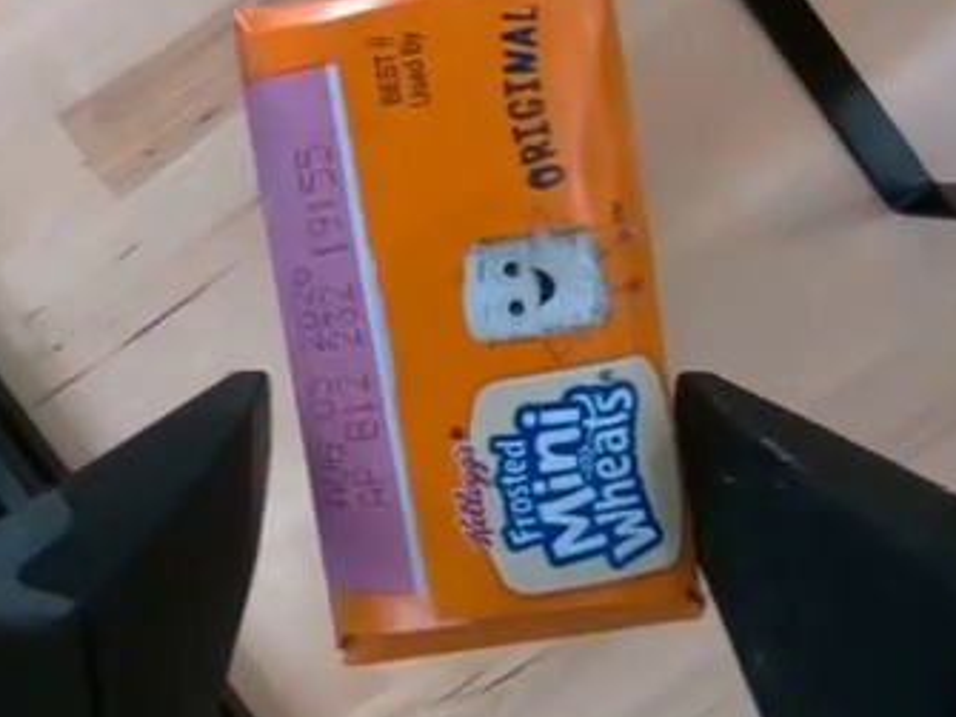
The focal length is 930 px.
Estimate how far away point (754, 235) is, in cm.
21.2
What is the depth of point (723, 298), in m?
0.214
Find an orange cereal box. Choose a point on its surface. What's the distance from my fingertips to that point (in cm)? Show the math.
Where the fingertips would meet: pixel (486, 418), depth: about 11.0 cm
Orange cereal box: pixel (463, 249), depth: about 9.4 cm
Forward = object depth - fingertip depth = 9.4 - 11.0 = -1.6 cm
Right of the fingertips: about -0.4 cm
Down from the fingertips: about -2.0 cm
Straight-line distance = sqrt(forward^2 + right^2 + down^2) = sqrt((-1.6)^2 + (-0.4)^2 + (-2.0)^2) = 2.6 cm
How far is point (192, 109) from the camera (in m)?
0.219
